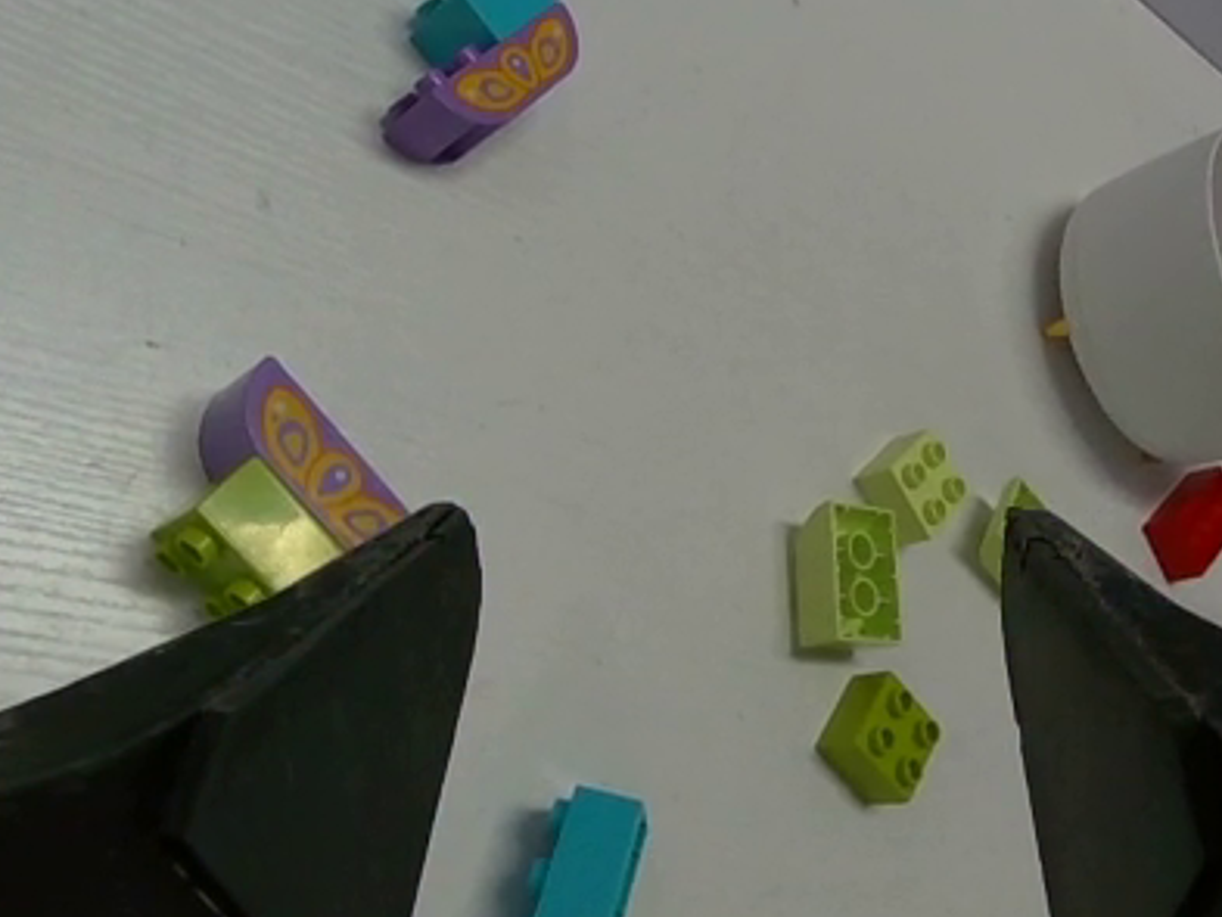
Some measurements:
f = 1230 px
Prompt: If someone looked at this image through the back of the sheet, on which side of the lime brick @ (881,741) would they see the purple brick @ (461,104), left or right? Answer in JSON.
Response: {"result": "right"}

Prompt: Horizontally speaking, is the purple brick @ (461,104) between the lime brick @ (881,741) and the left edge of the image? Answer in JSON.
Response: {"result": "yes"}

